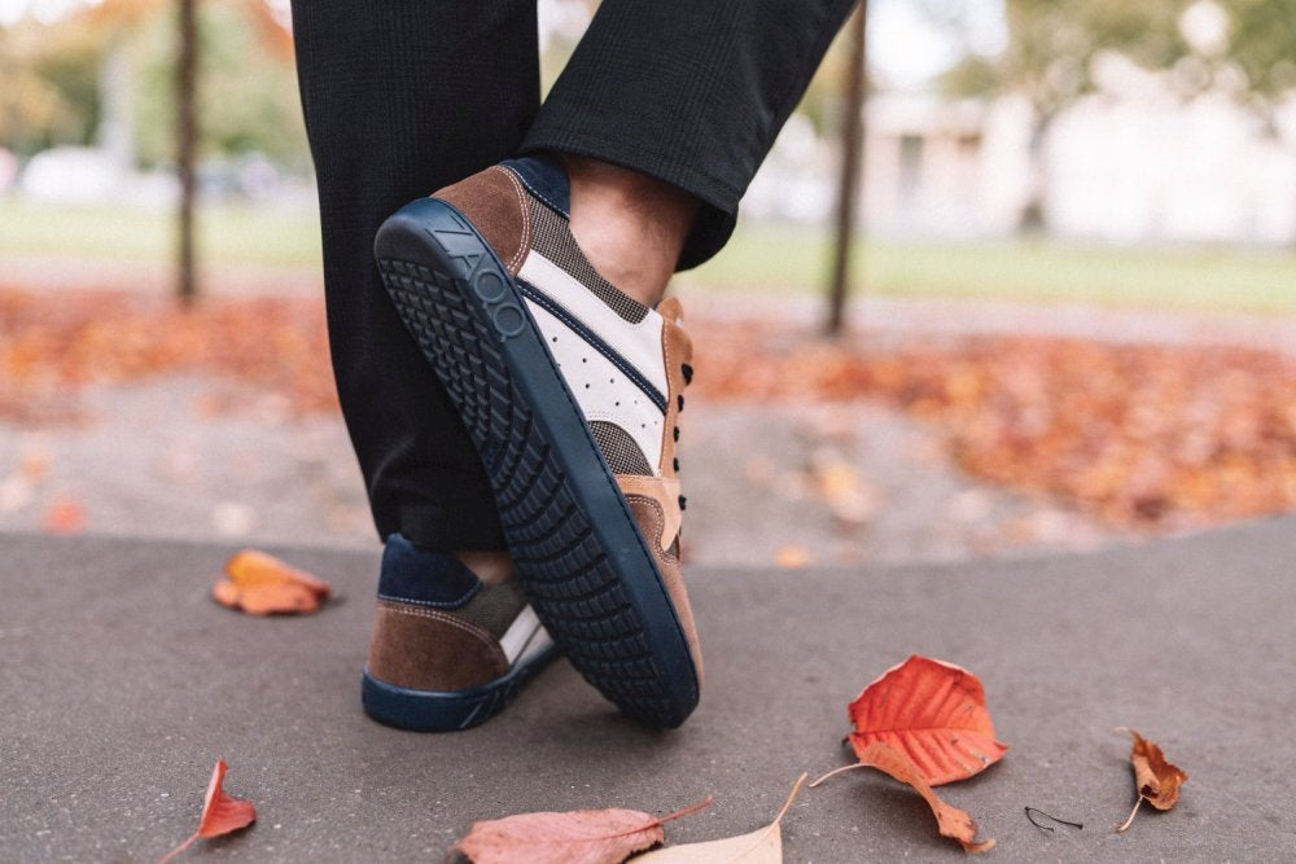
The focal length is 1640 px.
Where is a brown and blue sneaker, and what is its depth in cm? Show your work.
Location: (561, 419)
Endpoints: (472, 178), (674, 726)
Apparent size = √((674 - 472)² + (726 - 178)²) = 584 px
Real size ≈ 26.5 cm
Distance from the camera = focal length · real size / apparent size = 1640 · 26.5 / 584 = 74.4 cm
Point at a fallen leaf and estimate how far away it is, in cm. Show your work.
Location: (918, 781)
Endpoints: (862, 751), (992, 847)
Apparent size = √((992 - 862)² + (847 - 751)²) = 162 px
Real size ≈ 7.3 cm
Distance from the camera = focal length · real size / apparent size = 1640 · 7.3 / 162 = 73.9 cm
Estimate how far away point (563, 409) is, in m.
0.729
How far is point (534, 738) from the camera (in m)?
0.815
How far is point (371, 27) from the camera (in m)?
0.754
